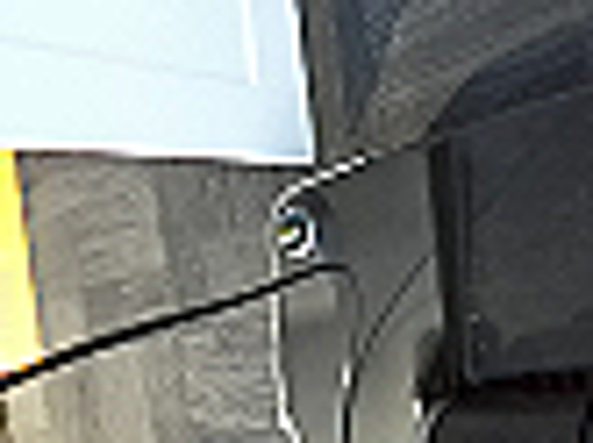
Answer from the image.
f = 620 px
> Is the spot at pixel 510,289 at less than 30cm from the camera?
Nope
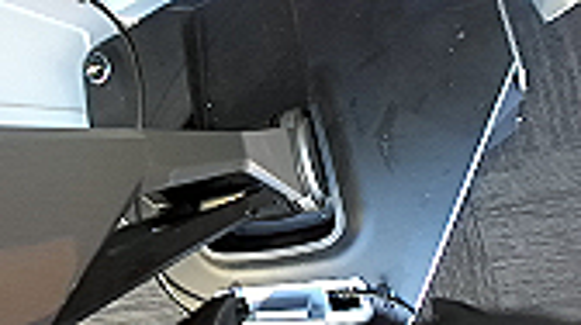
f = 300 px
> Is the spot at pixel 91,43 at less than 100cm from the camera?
Yep
